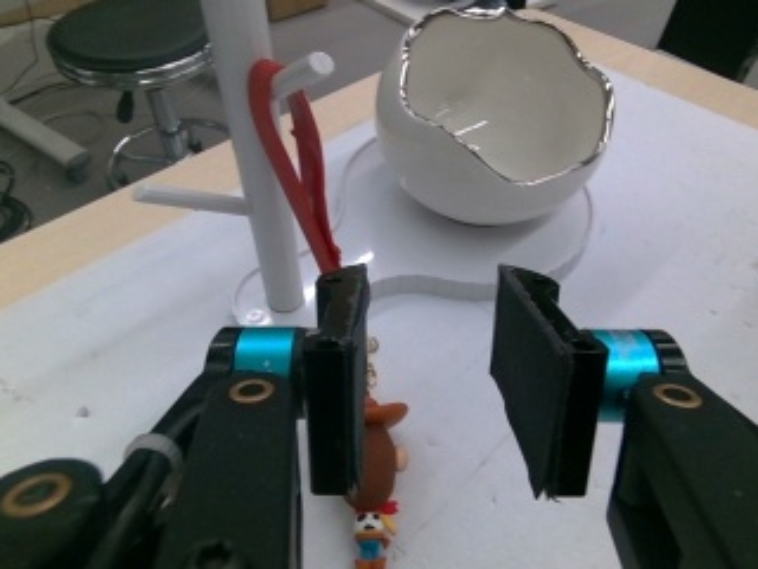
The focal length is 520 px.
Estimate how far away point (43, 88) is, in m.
1.65
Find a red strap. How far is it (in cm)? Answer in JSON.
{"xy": [294, 178], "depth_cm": 19.5}
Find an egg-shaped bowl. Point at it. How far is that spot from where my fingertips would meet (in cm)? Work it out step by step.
Where the fingertips would meet: at (425, 318), depth: about 11.4 cm
Egg-shaped bowl: at (496, 117), depth: about 33.7 cm
Forward = object depth - fingertip depth = 33.7 - 11.4 = 22.3 cm
Right of the fingertips: about 6.5 cm
Down from the fingertips: about -11.7 cm
Straight-line distance = sqrt(forward^2 + right^2 + down^2) = sqrt(22.3^2 + 6.5^2 + (-11.7)^2) = 26.0 cm
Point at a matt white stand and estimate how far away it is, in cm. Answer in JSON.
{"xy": [266, 202], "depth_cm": 21.9}
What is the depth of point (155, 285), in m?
0.30
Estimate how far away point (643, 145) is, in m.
0.41
